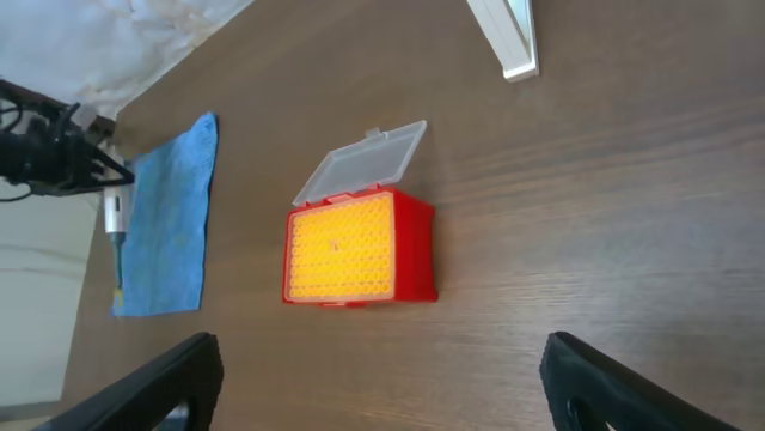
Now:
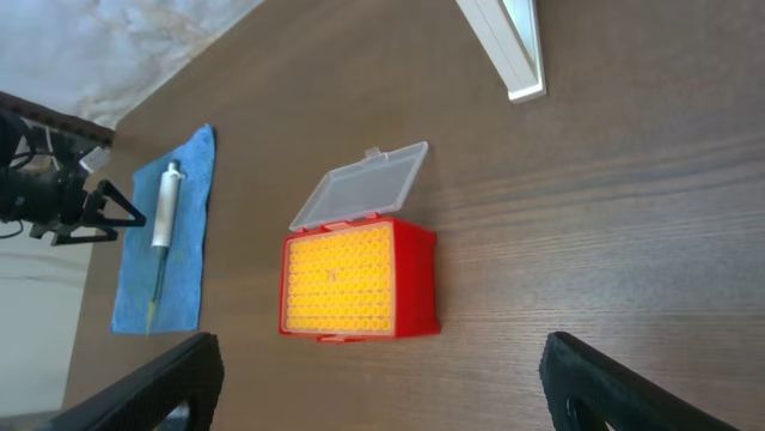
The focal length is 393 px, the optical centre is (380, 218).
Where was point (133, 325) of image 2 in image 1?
[134, 308]
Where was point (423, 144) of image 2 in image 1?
[422, 122]
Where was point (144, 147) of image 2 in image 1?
[145, 136]
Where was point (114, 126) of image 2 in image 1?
[115, 116]
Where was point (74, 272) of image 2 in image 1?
[73, 265]
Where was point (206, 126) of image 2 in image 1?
[208, 113]
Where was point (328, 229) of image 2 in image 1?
[330, 202]
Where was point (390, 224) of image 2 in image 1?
[390, 194]
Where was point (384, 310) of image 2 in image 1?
[384, 275]
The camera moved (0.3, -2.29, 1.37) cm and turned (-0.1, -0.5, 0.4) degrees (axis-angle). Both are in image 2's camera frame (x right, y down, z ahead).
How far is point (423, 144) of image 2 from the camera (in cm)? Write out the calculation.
Match in image 1: (422, 122)
Lens distortion: small
Without the rotation = (422, 122) rotated by (0.1, 0.5, -0.4) degrees = (425, 121)
Disparity in y = 121 − 144 = -23 px
Pixels from centre = 121 − 218 = -97 px
Depth = (focal length × move down − pixels from centre × move ahead) ÷ disparity = (393 × (-2.29) − (-97) × 1.37) ÷ (-23) = (-899.97 − (-132.89)) ÷ (-23) = -767.08 ÷ (-23) = 33.4 cm
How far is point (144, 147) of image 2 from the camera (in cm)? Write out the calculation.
Match in image 1: (145, 136)
Lens distortion: small
Without the rotation = (145, 136) rotated by (0.1, 0.5, -0.4) degrees = (149, 137)
Disparity in y = 137 − 147 = -10 px
Pixels from centre = 137 − 218 = -81 px
Depth = (focal length × move down − pixels from centre × move ahead) ÷ disparity = (393 × (-2.29) − (-81) × 1.37) ÷ (-10) = (-899.97 − (-110.97)) ÷ (-10) = -789 ÷ (-10) = 78.9 cm
